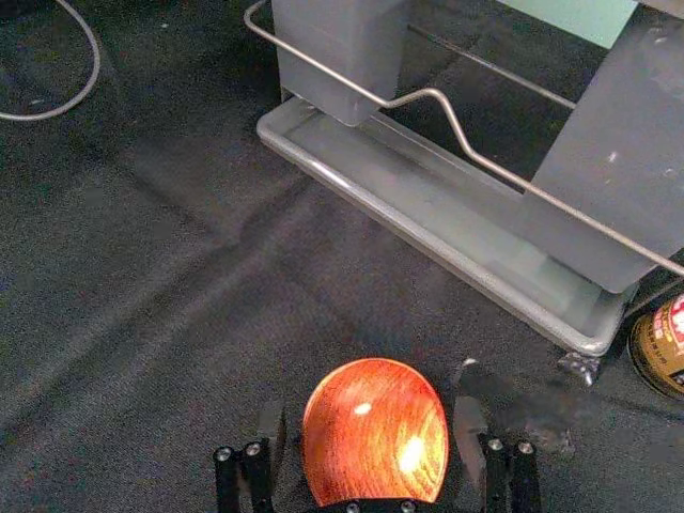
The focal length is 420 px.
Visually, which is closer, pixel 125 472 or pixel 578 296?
pixel 125 472

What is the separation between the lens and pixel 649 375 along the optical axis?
208 mm

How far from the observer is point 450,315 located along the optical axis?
230 millimetres

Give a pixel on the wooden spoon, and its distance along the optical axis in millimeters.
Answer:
[359, 455], 175 millimeters

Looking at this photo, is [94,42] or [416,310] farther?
[94,42]

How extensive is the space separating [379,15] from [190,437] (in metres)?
0.215

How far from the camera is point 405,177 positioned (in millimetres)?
266

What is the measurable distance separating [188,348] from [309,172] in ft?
0.427

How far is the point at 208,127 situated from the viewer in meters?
0.294

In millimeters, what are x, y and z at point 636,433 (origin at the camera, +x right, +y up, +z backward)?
(144, -86, -204)

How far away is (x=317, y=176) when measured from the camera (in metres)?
0.271

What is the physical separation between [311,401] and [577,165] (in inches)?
5.71

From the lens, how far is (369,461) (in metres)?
0.174

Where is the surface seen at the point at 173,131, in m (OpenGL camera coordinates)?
(-0.117, 0.087, -0.291)

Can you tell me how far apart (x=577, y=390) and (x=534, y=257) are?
73 millimetres

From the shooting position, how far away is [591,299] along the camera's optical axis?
0.222 metres

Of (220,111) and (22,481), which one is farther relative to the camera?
(220,111)

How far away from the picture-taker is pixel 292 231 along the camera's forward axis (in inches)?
10.05
